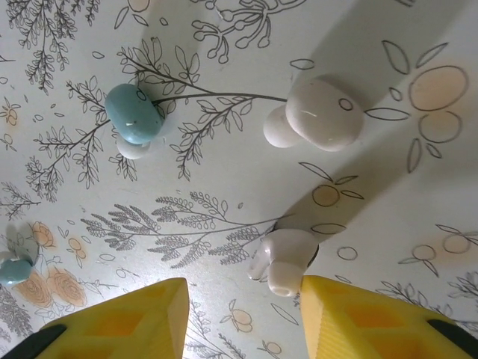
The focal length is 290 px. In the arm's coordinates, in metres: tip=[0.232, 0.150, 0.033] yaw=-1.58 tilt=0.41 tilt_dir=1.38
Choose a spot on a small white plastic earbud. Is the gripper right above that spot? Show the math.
Small white plastic earbud: at (284, 262)
Spot straight below the gripper: (261, 260)
Offset right in the image ≈ 0.010 m
Offset up in the image ≈ 0.006 m
Image right, in the arm's axes = (cos(yaw), sin(yaw)) = (cos(-1.58), sin(-1.58)) = (-0.009, -1.000)
Image up, in the arm's axes = (-sin(yaw), cos(yaw)) = (1.000, -0.009)
Move = offset right × image right + offset up × image up = 0.010 × (-0.009, -1.000) + 0.006 × (1.000, -0.009) = (0.006, -0.010) m
New position = tip + move = (0.232, 0.150) + (0.006, -0.010) = (0.238, 0.140) m
Length of the move = √(0.006² + (-0.010)²) = 0.012 m
Lined up (within 0.02 m)? 0.012 < 0.02, so yes
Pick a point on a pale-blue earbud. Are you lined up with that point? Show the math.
Pale-blue earbud: at (134, 112)
Spot straight below the gripper: (261, 260)
Offset right in the image ≈ -0.042 m
Offset up in the image ≈ 0.054 m
Image right, in the arm's axes = (cos(yaw), sin(yaw)) = (cos(-1.58), sin(-1.58)) = (-0.009, -1.000)
Image up, in the arm's axes = (-sin(yaw), cos(yaw)) = (1.000, -0.009)
Move = offset right × image right + offset up × image up = -0.042 × (-0.009, -1.000) + 0.054 × (1.000, -0.009) = (0.054, 0.042) m
New position = tip + move = (0.232, 0.150) + (0.054, 0.042) = (0.286, 0.192) m
Length of the move = √(0.054² + 0.042²) = 0.068 m
Lined up (within 0.02 m)? 0.068 ≥ 0.02, so no
